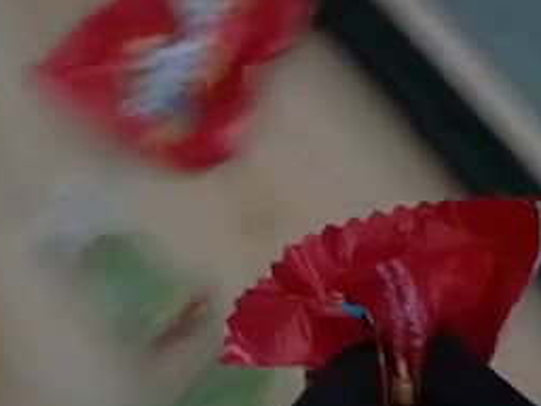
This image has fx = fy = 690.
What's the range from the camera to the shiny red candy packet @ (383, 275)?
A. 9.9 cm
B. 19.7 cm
A
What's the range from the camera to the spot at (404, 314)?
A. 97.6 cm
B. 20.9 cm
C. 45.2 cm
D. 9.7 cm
D
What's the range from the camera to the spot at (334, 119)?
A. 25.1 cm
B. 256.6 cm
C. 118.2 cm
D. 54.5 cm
A
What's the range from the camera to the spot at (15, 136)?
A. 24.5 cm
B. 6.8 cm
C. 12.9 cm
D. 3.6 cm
A
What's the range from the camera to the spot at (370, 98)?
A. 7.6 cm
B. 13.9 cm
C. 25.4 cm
C
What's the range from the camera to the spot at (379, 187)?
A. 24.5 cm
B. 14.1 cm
A
